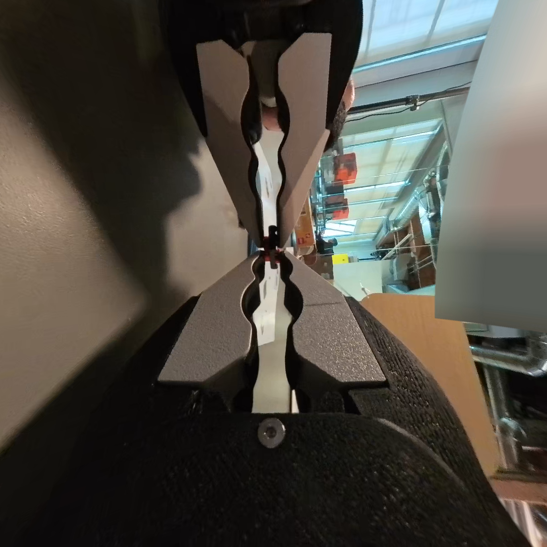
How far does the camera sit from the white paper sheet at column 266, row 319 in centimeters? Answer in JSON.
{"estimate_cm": 28.6}
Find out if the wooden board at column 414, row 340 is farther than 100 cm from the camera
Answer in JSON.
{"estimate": false}
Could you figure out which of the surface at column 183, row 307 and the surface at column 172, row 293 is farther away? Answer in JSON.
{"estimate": "surface at column 172, row 293"}
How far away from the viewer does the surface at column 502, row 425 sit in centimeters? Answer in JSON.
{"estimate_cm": 241.7}
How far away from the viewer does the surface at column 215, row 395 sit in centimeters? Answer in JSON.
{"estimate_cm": 6.1}
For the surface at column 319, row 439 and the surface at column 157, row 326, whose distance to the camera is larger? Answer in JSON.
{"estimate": "surface at column 157, row 326"}
